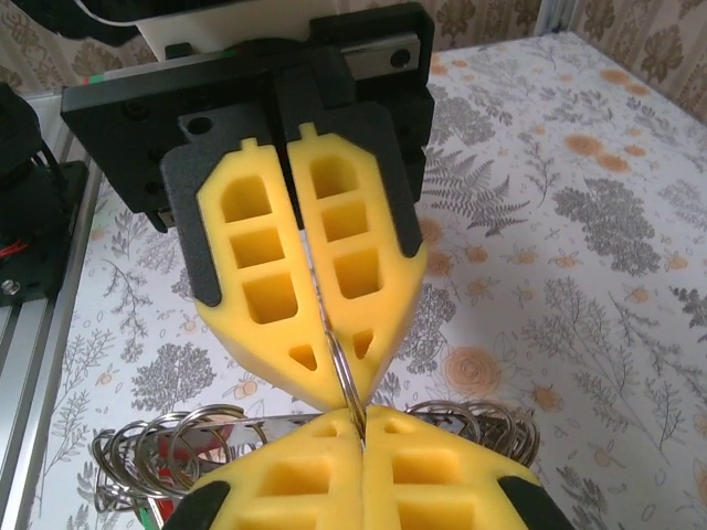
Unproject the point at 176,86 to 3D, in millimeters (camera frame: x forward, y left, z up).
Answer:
(106, 45, 44)

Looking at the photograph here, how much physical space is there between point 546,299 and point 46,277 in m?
0.440

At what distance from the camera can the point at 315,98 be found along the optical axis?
106mm

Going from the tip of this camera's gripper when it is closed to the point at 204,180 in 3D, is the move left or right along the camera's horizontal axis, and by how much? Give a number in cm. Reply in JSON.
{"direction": "left", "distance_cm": 3.6}

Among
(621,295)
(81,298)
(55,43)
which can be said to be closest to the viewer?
(621,295)

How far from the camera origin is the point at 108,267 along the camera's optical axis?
1.327 feet

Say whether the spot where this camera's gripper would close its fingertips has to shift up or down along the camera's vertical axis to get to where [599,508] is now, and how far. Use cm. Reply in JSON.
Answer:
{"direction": "down", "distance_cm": 11.4}

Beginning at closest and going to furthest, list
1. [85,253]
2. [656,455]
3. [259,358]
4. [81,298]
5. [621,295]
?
1. [259,358]
2. [656,455]
3. [621,295]
4. [81,298]
5. [85,253]

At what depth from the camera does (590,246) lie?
1.299ft

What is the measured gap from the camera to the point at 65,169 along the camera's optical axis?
1.616 ft

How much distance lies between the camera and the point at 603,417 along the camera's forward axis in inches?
11.63

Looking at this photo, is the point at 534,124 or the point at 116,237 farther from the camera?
the point at 534,124

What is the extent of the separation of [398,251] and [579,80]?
0.627 m

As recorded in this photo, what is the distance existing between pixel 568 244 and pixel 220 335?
1.247 feet

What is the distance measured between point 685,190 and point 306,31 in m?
0.471

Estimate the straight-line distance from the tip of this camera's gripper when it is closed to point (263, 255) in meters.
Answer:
0.045

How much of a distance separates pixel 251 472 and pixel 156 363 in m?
0.310

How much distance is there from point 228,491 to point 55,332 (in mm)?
383

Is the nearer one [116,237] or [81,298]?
[81,298]

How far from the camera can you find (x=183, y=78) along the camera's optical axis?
108 millimetres

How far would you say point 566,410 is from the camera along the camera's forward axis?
0.986 feet

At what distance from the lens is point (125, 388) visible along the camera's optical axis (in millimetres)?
325

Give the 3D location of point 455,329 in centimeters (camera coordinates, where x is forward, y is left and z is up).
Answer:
(34.6, -7.9, -5.2)

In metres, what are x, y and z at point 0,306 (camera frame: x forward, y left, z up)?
(0.379, 0.316, -0.037)

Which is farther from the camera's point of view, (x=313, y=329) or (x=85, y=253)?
(x=85, y=253)

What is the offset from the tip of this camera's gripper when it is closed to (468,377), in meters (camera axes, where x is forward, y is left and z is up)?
(0.226, -0.082, -0.048)

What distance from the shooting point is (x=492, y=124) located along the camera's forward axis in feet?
1.736
